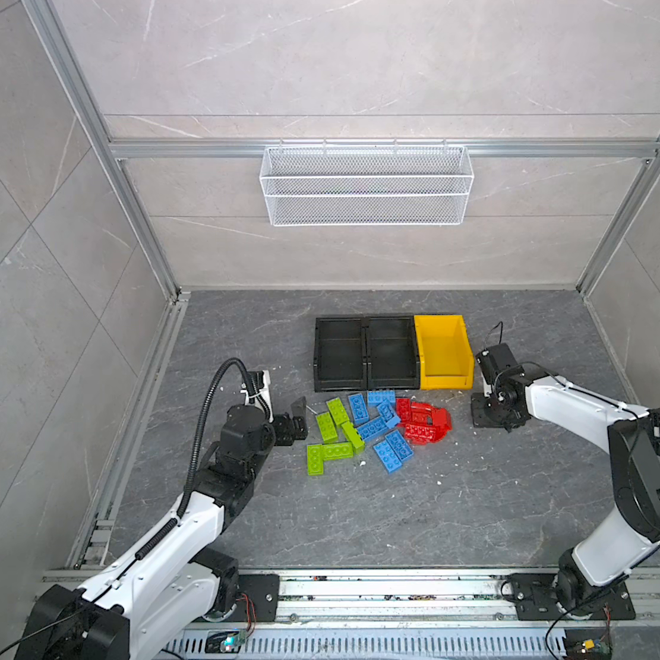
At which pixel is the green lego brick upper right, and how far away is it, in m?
(338, 412), 0.963 m
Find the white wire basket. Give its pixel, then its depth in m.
(438, 191), 0.957 m
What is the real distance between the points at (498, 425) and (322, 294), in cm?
60.3
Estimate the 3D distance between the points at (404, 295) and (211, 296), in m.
0.545
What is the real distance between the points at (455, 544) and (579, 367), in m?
0.541
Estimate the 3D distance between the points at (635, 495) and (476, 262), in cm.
81.7
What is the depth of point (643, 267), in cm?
104.4
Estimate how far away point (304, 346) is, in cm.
110.5
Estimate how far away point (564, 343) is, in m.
1.121
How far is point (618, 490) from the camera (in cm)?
50.7
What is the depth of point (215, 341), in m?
1.122
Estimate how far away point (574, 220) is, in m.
1.106
